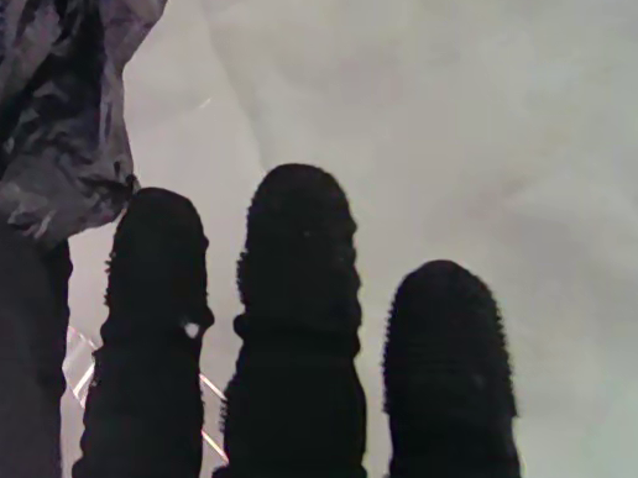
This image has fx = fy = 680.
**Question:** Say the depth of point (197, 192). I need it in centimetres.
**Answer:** 60.9cm

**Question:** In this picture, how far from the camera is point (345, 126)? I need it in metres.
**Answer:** 0.572m

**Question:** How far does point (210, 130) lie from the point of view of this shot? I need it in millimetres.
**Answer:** 607mm

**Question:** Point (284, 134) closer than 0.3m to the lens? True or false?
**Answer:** false

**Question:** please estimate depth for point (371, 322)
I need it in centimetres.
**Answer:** 55.2cm

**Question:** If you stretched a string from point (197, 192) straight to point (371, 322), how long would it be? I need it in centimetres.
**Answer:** 18.9cm

